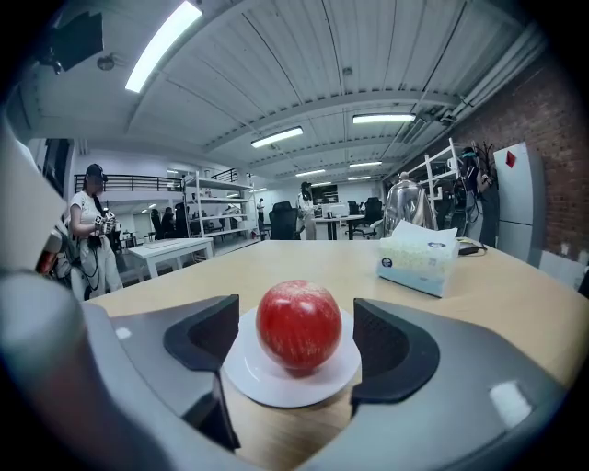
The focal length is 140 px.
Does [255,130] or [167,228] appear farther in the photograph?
[167,228]

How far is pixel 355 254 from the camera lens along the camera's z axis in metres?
0.40

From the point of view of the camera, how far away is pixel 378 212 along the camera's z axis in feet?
11.59

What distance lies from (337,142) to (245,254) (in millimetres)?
4126

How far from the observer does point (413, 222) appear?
283 mm

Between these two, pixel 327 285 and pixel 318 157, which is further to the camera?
pixel 318 157

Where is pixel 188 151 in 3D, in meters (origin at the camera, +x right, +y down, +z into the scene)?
(-2.554, -1.897, 2.532)

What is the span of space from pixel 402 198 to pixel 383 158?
5.42 meters

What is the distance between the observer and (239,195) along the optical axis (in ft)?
13.87

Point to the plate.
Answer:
[248, 373]

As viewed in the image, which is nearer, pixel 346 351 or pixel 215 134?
pixel 346 351

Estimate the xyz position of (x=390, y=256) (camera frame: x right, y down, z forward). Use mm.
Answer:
(172, 45, 225)

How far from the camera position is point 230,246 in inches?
133.70

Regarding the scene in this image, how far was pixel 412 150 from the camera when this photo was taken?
3.35 meters

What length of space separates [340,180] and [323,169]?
77.3 centimetres

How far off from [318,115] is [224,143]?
82.19 inches

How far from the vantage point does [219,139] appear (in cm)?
261.4

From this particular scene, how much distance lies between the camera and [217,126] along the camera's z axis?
7.183 ft

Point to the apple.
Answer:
(299, 327)
